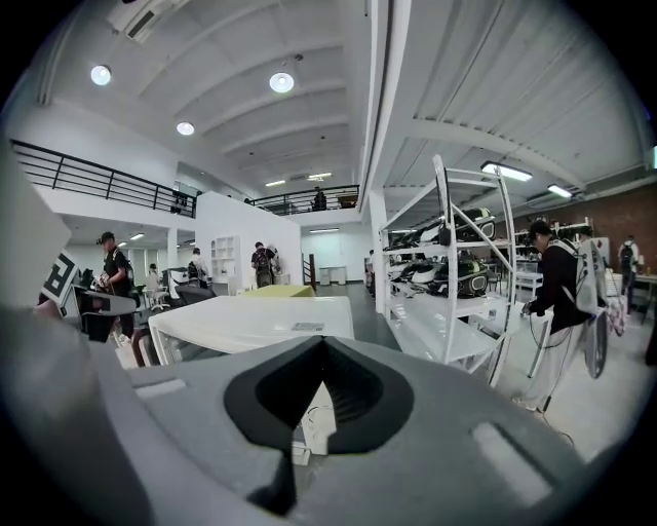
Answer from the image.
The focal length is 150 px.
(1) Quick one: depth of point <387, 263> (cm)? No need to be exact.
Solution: Approximately 268 centimeters.
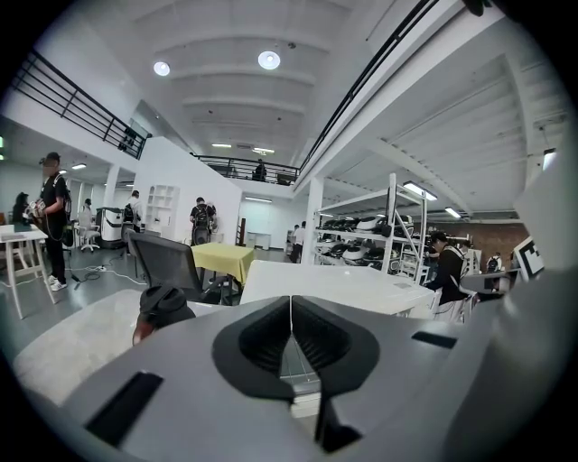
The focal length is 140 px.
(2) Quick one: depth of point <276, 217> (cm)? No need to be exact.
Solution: Approximately 548 centimeters.
